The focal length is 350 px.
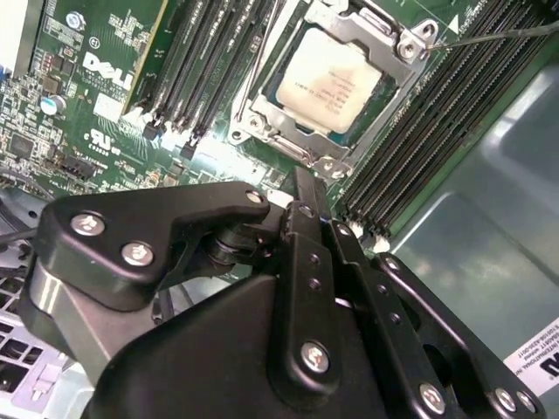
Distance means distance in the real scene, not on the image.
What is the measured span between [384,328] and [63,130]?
0.194 metres

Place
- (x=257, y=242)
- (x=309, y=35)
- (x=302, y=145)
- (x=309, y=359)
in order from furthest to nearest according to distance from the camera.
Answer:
1. (x=302, y=145)
2. (x=309, y=35)
3. (x=257, y=242)
4. (x=309, y=359)

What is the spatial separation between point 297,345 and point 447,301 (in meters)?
0.131

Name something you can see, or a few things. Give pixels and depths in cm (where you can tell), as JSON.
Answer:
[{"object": "cpu", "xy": [328, 82], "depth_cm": 17.2}, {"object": "thin wire lever", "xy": [488, 35]}]

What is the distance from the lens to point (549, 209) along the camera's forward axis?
14.3 cm

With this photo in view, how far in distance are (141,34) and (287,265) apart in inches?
5.72

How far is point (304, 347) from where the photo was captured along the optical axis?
0.065m

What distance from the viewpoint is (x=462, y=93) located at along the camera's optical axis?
181 millimetres

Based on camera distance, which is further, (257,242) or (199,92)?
(199,92)

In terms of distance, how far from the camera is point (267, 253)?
0.118m

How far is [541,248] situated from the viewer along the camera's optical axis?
138mm

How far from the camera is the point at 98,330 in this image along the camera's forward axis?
6.4 centimetres

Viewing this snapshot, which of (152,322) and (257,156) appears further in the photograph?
(257,156)

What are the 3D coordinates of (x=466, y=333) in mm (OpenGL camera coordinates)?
(57, -38, -103)

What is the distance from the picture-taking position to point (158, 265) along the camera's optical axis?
0.071m

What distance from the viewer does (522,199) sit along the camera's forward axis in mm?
156

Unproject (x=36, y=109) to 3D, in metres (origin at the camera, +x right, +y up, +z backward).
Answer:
(-0.130, 0.053, -0.184)

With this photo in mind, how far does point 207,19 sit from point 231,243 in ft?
0.378
